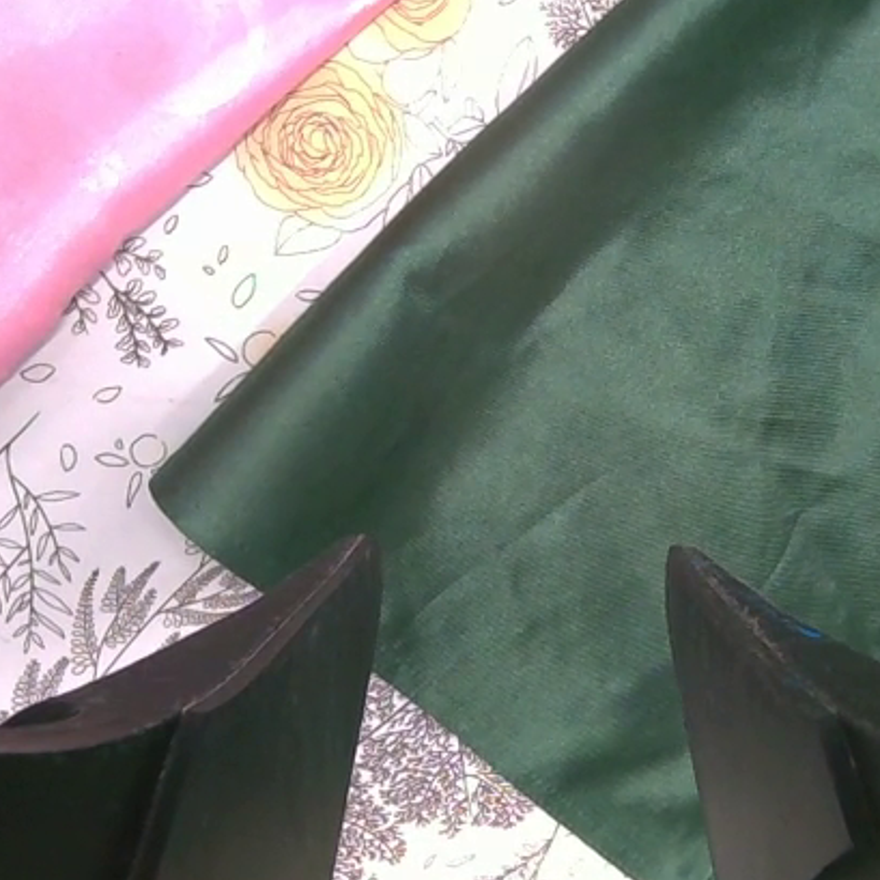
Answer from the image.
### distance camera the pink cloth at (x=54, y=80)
around 17.0 centimeters

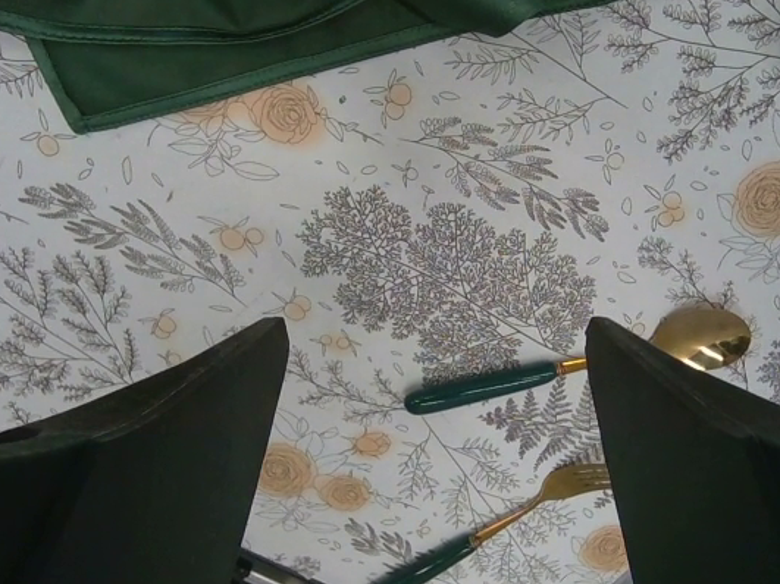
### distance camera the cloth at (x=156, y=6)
around 23.9 centimeters

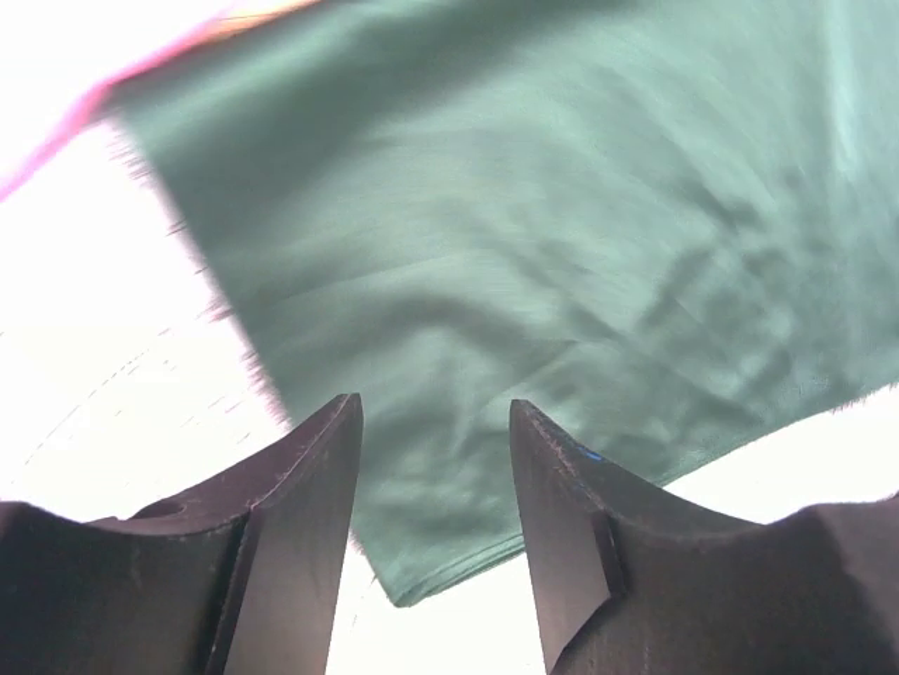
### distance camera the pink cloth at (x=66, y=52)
around 16.0 centimeters

